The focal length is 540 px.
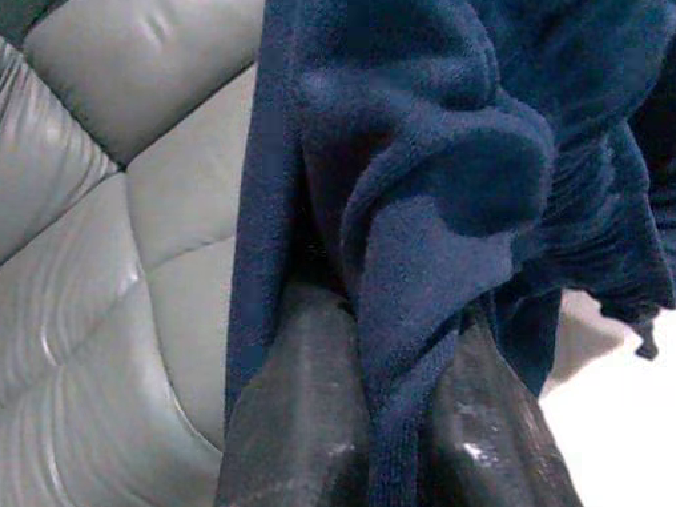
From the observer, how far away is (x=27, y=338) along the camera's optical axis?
2.302ft

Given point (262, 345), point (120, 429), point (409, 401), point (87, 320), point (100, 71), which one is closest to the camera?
point (409, 401)

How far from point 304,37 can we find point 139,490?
1.911 feet

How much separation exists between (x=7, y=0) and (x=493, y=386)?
98.8 centimetres

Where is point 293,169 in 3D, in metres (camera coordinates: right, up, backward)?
(-0.007, 0.012, -0.078)

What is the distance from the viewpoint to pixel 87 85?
0.838 metres

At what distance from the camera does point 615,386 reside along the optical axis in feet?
2.523

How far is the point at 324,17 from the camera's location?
72mm

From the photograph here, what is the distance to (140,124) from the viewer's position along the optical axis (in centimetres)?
85.4

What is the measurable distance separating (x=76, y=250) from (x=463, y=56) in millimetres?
799

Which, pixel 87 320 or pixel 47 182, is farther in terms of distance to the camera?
pixel 47 182

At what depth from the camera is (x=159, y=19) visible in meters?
0.813

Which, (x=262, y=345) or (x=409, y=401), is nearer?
(x=409, y=401)

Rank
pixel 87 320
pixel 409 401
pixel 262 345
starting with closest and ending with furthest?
pixel 409 401 → pixel 262 345 → pixel 87 320

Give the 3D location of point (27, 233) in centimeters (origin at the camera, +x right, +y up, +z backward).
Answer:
(-49.1, 3.2, -83.9)

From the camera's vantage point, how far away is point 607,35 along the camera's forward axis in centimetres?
8.9

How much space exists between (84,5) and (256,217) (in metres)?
0.907

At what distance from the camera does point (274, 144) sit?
0.078m

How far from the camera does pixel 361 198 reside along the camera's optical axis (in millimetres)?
69

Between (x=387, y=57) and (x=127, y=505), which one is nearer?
(x=387, y=57)

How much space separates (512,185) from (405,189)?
0.054ft

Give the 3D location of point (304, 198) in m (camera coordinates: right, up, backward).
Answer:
(-0.005, 0.008, -0.081)
